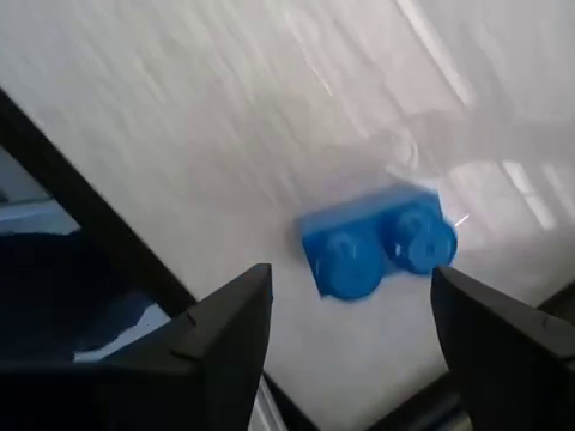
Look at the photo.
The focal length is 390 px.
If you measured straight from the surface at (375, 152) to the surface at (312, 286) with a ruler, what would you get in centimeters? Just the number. 8.3
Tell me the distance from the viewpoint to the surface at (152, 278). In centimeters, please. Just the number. 21.9
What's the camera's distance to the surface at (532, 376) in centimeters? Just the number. 6.4
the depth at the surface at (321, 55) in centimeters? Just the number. 19.3
